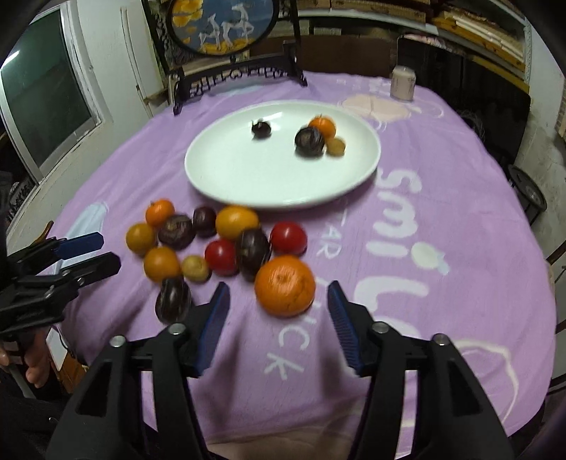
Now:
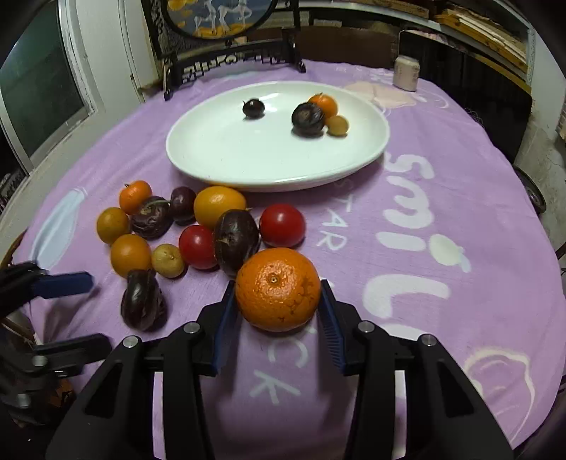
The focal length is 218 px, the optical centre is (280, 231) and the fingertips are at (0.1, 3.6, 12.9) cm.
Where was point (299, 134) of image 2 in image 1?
[301, 155]
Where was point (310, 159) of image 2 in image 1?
[311, 180]
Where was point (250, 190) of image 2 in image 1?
[262, 209]
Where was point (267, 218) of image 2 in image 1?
[276, 233]
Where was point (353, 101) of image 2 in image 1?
[350, 121]
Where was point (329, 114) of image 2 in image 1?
[328, 135]
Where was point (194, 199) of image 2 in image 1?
[215, 218]
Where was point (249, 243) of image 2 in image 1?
[263, 254]
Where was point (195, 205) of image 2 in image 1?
[216, 223]
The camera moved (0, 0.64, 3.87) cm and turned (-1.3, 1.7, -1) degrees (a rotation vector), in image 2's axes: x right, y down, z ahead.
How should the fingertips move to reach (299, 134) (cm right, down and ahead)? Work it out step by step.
Match in image 1: (301, 155)
Lens distortion: too large to triangulate
Depth ≈ 23.8 cm
Right of the camera ≈ 2.2 cm
Down from the camera ≈ -11.4 cm
From the fingertips = (right, down, depth) - fingertips = (2.2, -11.4, 23.8) - (0.1, 3.6, 12.9) = (2.1, -15.0, 10.9) cm
Between the fingers? no
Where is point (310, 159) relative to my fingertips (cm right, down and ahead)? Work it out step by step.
Match in image 1: (311, 180)
Lens distortion: too large to triangulate
Depth ≈ 20.7 cm
Right of the camera ≈ 2.9 cm
Down from the camera ≈ -7.1 cm
From the fingertips = (right, down, depth) - fingertips = (2.9, -7.1, 20.7) - (0.1, 3.6, 12.9) = (2.8, -10.7, 7.8) cm
Between the fingers? no
